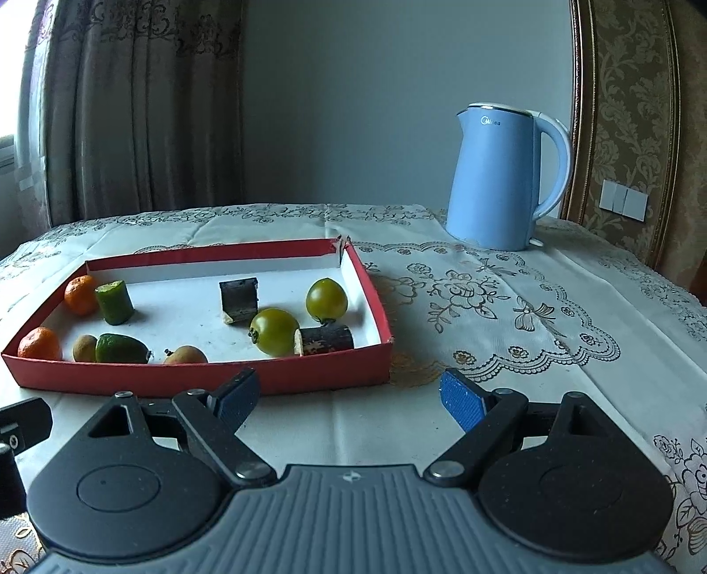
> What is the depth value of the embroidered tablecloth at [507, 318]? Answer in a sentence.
The depth of the embroidered tablecloth at [507, 318] is 11.8 inches.
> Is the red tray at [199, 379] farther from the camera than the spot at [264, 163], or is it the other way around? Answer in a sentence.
Of the red tray at [199, 379] and the spot at [264, 163], the one sitting further away is the spot at [264, 163].
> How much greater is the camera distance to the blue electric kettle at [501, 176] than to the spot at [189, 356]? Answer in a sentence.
The difference in camera distance, the blue electric kettle at [501, 176] minus the spot at [189, 356], is 10.0 inches.
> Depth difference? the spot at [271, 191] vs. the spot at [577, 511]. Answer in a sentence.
Taking the spot at [577, 511] as the reference, the spot at [271, 191] is farther away by 49.4 inches.
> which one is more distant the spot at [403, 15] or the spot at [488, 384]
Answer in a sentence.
Of the pair the spot at [403, 15] and the spot at [488, 384], the one farther out is the spot at [403, 15].
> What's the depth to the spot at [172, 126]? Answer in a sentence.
The depth at the spot at [172, 126] is 33.7 inches.
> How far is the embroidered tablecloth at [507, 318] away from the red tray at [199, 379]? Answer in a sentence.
Between the embroidered tablecloth at [507, 318] and the red tray at [199, 379], the distance is 10.8 inches.
